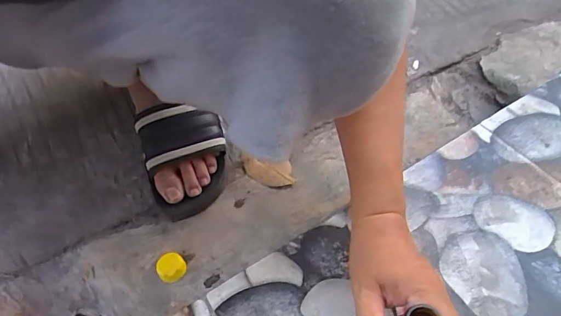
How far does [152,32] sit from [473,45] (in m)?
0.604

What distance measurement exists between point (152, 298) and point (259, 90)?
12.64 inches

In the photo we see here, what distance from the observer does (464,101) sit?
26.66 inches

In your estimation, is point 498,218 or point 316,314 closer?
point 316,314

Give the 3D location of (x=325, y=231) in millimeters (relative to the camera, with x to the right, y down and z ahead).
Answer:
(51, 83, 492)

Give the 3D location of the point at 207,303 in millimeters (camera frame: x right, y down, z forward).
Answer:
(-75, 151, 451)

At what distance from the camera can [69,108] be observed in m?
0.619

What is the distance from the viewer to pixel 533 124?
1.878ft

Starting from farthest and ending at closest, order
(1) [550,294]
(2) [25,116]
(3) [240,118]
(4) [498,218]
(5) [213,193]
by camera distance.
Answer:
(2) [25,116], (5) [213,193], (4) [498,218], (1) [550,294], (3) [240,118]

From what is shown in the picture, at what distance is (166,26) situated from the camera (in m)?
0.258

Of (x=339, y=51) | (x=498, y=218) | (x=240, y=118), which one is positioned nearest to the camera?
(x=339, y=51)

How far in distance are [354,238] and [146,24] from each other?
0.799 ft

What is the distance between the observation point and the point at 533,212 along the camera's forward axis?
478 mm

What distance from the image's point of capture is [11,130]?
0.605 m

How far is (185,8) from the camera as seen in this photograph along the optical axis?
0.243 metres

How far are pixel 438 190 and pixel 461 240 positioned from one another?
0.223 feet

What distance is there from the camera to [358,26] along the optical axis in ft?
0.723

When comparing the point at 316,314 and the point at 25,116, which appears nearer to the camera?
the point at 316,314

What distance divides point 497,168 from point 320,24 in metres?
0.403

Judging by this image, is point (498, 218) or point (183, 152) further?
point (183, 152)

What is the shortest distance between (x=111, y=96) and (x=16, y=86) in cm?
15.2

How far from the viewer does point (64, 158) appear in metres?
0.580

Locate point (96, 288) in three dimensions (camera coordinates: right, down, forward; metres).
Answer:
(-0.210, 0.149, 0.496)
